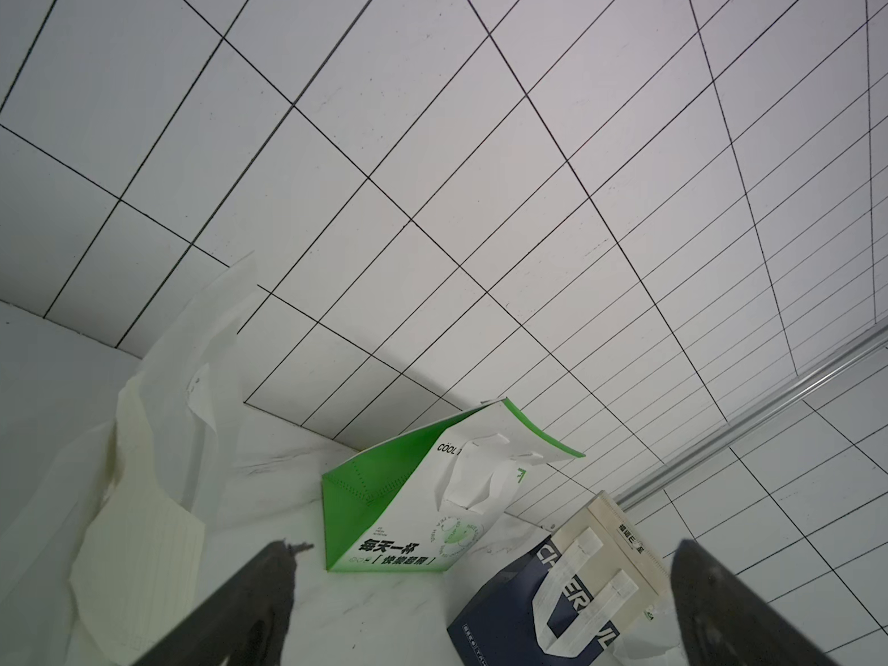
If the gripper were to line up with the bags at (415, 516), would it shift left or right? left
fingertips to the bags at (415, 516), forward component along the gripper's pointing direction only? 23.9 centimetres
